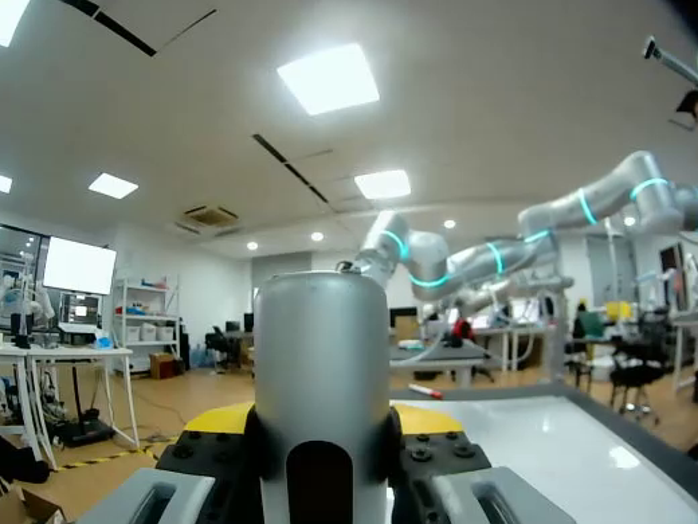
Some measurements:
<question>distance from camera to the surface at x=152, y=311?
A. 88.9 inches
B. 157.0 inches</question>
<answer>B</answer>
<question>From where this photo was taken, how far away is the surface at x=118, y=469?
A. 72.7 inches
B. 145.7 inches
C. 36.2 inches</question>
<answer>C</answer>
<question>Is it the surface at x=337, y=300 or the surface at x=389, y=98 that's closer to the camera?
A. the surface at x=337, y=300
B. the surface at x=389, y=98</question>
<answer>A</answer>
